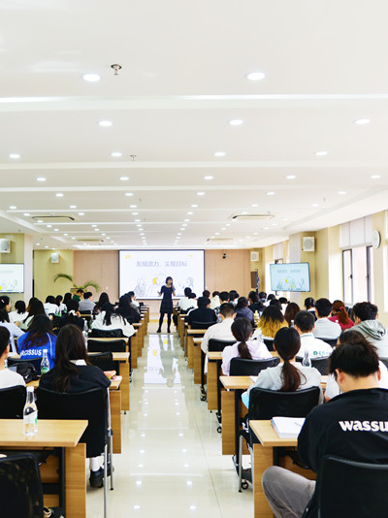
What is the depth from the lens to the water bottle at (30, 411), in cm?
259.1
